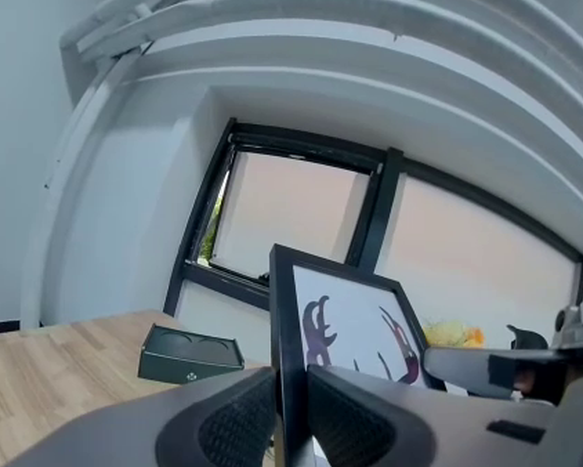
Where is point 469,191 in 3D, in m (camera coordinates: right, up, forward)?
(0.932, 0.258, 0.920)

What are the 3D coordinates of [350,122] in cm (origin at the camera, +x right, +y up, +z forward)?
(26.7, 52.1, 91.8)

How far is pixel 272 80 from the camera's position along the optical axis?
2.791ft

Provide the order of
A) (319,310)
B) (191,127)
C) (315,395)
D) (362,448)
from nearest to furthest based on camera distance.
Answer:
(362,448) → (315,395) → (319,310) → (191,127)

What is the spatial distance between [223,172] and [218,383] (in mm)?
1203

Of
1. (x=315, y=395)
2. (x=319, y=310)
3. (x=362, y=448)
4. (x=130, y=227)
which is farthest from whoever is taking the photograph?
(x=130, y=227)

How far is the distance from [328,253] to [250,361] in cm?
70.2

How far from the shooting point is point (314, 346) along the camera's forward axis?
11.9 centimetres

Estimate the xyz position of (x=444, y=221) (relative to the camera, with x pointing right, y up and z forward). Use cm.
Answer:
(79.4, 8.6, 95.9)

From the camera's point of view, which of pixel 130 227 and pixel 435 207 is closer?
pixel 130 227

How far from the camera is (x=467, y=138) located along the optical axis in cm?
71.2

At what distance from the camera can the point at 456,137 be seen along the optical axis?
0.729 m

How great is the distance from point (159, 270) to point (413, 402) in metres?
1.095

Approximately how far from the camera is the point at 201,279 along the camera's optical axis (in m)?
1.017

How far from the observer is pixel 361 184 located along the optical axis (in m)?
1.106

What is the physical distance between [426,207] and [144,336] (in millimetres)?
1322

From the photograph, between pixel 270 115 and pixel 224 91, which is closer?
pixel 224 91

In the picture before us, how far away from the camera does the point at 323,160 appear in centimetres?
105.1

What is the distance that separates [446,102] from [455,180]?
40.2 centimetres

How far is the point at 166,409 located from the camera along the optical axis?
53 millimetres

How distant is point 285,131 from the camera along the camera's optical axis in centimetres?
110.5

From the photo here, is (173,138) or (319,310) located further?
(173,138)

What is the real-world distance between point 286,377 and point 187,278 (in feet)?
3.588
